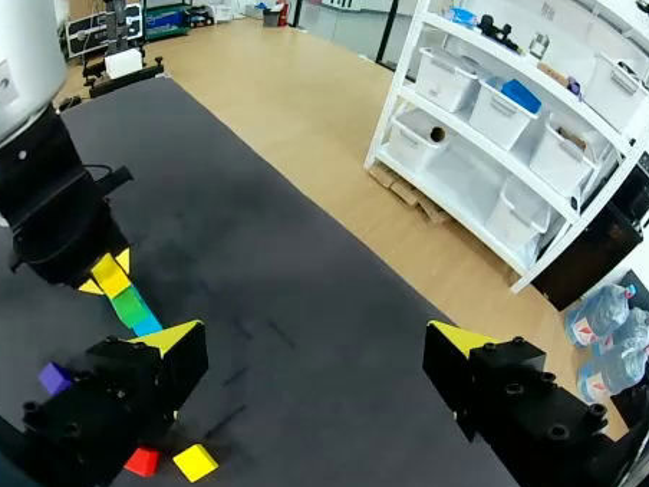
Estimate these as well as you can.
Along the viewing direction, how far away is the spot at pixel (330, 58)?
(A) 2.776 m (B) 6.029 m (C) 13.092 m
(A) 2.776 m
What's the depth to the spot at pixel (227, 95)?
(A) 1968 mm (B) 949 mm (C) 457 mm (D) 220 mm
(A) 1968 mm
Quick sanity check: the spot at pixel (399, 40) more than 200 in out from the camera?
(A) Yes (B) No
(B) No
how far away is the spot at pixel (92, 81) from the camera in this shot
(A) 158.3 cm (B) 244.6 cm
(A) 158.3 cm
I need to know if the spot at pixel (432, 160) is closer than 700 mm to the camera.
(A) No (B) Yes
(A) No
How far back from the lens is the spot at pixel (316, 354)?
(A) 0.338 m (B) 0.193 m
(A) 0.338 m
